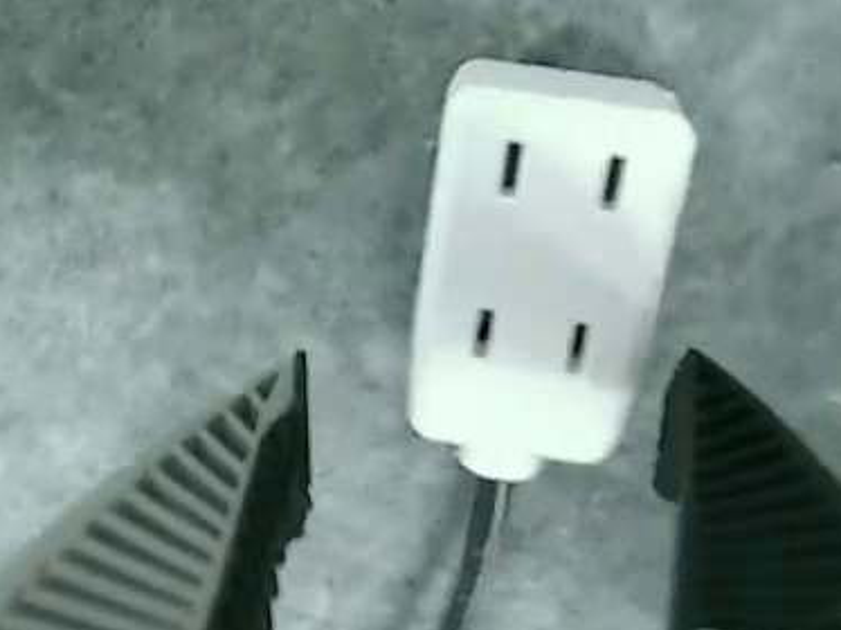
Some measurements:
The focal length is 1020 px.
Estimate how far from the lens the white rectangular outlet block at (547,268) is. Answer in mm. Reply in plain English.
The white rectangular outlet block at (547,268) appears at a camera distance of 120 millimeters.

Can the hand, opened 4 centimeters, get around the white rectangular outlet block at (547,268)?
Yes.

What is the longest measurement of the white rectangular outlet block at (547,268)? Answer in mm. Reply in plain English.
Physically, the white rectangular outlet block at (547,268) is about 54 millimeters in length.

